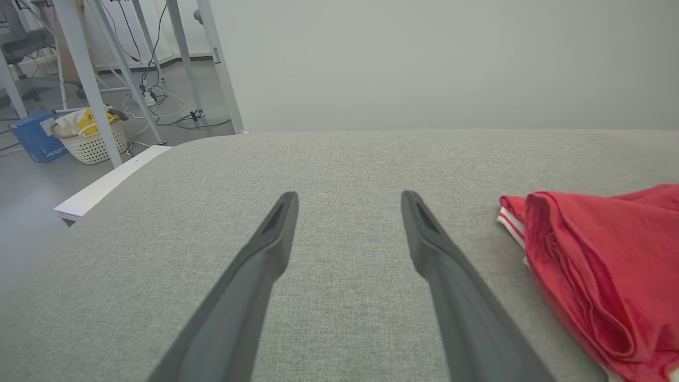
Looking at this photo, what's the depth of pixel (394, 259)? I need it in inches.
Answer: Relative to the camera, pixel (394, 259) sits at a depth of 8.3 inches.
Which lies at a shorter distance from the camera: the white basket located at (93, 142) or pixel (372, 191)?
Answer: In the comparison between the white basket located at (93, 142) and pixel (372, 191), the closer to the camera is pixel (372, 191).
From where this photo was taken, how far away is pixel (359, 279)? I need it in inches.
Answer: The depth at pixel (359, 279) is 7.8 inches.
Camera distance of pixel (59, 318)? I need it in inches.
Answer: Pixel (59, 318) appears at a camera distance of 7.5 inches.
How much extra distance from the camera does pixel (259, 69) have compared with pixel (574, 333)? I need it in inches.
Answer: From the viewpoint, pixel (259, 69) is farther than pixel (574, 333) by approximately 18.4 inches.
